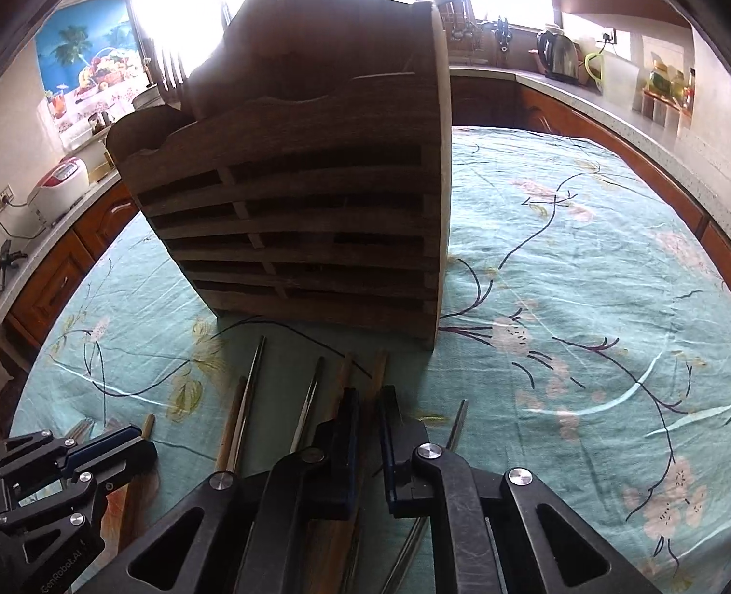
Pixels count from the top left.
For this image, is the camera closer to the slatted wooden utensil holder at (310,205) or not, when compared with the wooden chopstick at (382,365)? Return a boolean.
true
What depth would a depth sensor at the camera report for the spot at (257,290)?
~133 mm
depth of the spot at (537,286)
~139 mm
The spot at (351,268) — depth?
~107 mm
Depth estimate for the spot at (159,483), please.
~95 mm
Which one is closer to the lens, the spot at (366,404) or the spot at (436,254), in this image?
the spot at (436,254)
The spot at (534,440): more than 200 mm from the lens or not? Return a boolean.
false
